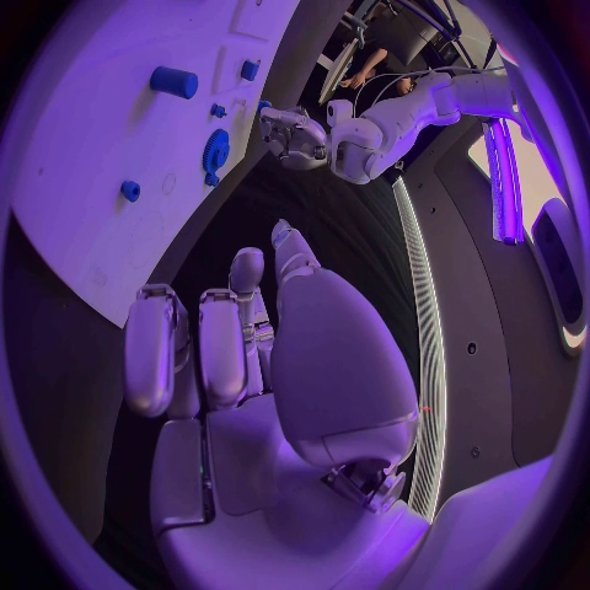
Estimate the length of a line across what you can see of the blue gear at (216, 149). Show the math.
True size: about 7.6 cm
Endpoints: (205, 184), (223, 130)
Size in pixels = sqrt((223 - 205)^2 + (184 - 130)^2) = 57 px
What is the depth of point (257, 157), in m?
0.458
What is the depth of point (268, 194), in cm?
83.6
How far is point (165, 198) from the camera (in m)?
0.156
